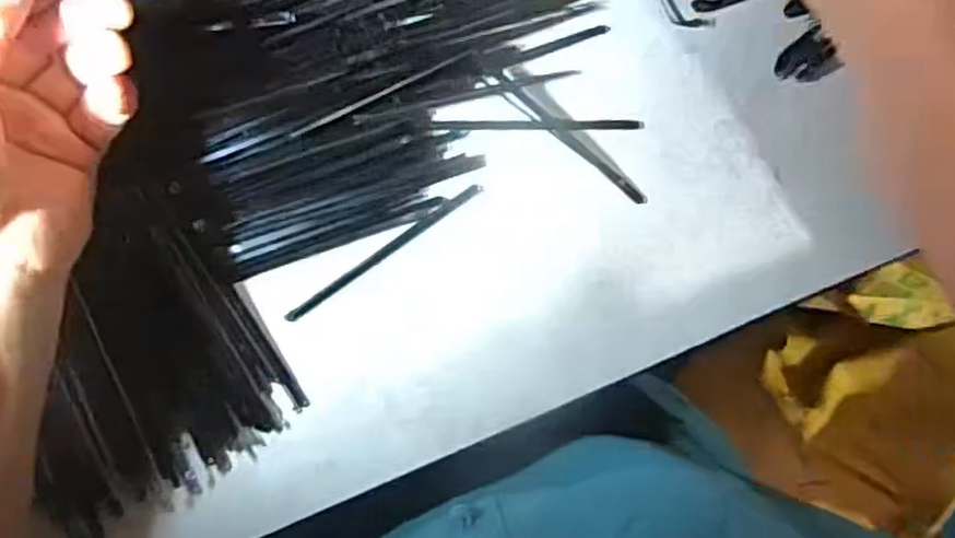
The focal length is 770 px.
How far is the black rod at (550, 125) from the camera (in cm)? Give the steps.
Edge pixels: (431, 124), (644, 124)
Physical span: about 9.4 cm
Span in pixels = 644 - 431 = 213 px
Distance from the camera = focal length * physical span / span in pixels = 770 * 9.4 / 213 = 34.0 cm
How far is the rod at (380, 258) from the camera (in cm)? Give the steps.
Edge pixels: (287, 320), (478, 186)
Physical span: about 10.2 cm
Span in pixels = sqrt((478 - 287)^2 + (320 - 186)^2) = 233 px
Distance from the camera = focal length * physical span / span in pixels = 770 * 10.2 / 233 = 33.7 cm
